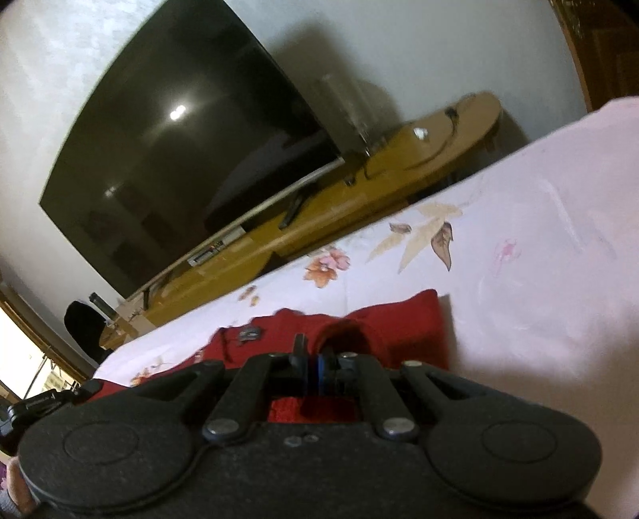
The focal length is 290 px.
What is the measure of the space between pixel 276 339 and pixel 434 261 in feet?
0.604

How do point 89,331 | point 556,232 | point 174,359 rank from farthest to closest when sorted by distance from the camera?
point 89,331, point 174,359, point 556,232

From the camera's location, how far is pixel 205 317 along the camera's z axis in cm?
47.8

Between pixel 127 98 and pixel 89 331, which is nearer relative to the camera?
pixel 127 98

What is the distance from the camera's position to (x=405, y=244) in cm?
31.5

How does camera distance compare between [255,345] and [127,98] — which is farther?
[127,98]

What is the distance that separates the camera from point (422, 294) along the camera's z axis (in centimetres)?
23.8

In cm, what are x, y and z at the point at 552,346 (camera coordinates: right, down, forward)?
(16.0, 4.8, 14.7)

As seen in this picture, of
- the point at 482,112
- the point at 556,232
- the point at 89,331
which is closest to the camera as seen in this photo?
the point at 556,232

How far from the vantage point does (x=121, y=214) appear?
929mm

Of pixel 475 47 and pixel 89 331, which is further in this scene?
pixel 89 331

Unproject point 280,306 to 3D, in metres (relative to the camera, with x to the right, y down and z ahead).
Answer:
(-0.041, 0.039, 0.371)

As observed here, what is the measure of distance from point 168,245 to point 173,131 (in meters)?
0.438

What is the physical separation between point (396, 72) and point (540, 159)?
0.742 meters

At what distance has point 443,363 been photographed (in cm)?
19.2

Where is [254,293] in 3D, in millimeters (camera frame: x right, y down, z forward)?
(-87, 26, 435)

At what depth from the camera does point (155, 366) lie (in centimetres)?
46.2

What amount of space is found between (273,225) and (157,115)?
49.7cm

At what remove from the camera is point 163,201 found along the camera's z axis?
2.911ft

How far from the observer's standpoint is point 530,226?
22.2 cm

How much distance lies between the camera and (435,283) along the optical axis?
253 mm

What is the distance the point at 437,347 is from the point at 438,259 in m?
0.102

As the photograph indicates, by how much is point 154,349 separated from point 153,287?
0.876 meters
